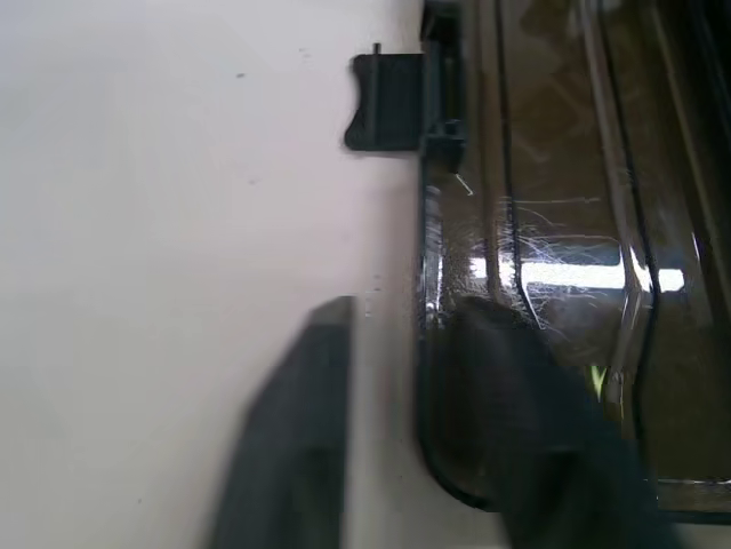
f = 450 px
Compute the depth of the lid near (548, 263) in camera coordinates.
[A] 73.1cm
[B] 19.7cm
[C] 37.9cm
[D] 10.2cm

D

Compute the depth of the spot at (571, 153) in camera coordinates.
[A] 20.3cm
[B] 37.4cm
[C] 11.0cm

C

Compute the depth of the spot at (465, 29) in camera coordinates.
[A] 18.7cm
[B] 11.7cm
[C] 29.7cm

B

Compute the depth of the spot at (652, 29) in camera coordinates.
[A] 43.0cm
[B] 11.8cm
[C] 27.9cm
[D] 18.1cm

B

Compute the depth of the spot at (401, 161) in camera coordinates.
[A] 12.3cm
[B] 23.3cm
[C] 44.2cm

A

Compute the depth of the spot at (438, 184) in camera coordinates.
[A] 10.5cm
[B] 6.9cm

A

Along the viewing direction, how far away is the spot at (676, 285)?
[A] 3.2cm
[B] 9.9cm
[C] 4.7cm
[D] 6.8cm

B

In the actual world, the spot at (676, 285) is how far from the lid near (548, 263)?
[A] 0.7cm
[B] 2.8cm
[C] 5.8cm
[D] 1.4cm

B

